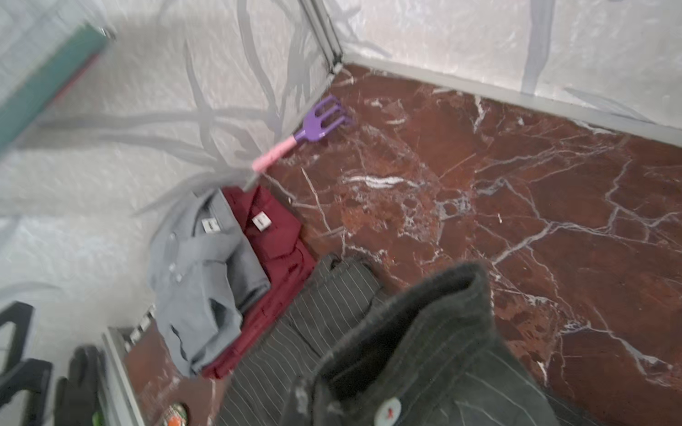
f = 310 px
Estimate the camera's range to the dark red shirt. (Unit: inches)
19.5 inches

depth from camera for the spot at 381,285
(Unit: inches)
16.1 inches

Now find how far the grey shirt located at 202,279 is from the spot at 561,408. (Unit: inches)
16.6 inches

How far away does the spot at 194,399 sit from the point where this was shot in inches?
18.0 inches

